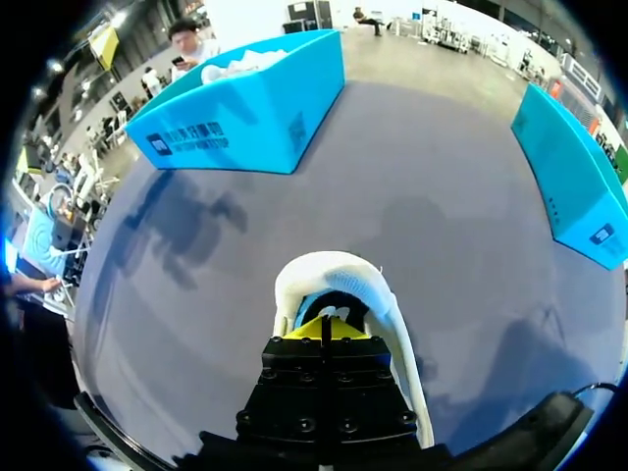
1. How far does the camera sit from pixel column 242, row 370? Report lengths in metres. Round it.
About 0.16 m.
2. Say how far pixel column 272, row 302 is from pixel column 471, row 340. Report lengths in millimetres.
About 201 mm.
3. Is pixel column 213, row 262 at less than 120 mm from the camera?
No.
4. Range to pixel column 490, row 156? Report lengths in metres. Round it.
About 0.24 m.
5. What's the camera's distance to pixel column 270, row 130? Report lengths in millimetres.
About 192 mm.
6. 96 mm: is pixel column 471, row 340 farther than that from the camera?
Yes.
